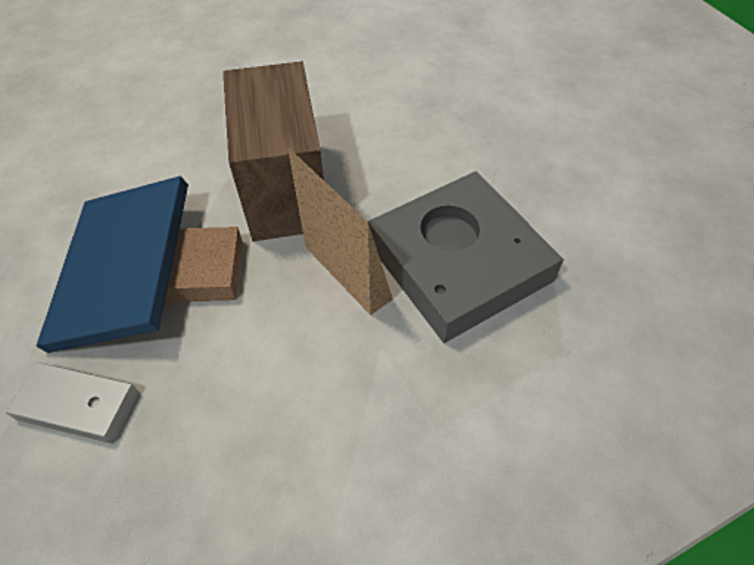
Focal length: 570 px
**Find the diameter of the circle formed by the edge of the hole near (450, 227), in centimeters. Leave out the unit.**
4

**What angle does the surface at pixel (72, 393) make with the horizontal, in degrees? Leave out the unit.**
0

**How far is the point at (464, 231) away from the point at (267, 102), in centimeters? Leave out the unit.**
16

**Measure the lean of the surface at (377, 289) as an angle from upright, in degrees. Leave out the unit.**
0

